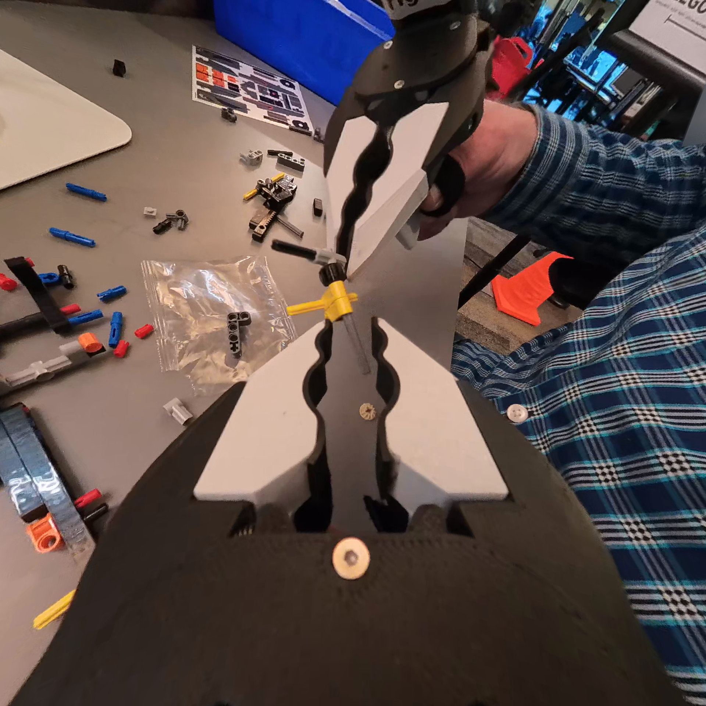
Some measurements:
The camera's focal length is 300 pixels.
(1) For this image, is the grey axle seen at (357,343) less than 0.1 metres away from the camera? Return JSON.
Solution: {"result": false}
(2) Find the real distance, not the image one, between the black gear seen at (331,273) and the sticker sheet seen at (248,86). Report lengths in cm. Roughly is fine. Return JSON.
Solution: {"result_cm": 45}
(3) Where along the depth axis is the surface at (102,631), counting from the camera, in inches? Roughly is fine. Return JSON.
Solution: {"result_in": 2}
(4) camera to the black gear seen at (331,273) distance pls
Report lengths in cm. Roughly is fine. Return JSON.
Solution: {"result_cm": 14}
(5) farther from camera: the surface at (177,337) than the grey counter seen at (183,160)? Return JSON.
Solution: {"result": false}
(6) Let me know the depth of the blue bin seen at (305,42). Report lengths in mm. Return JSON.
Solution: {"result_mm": 437}
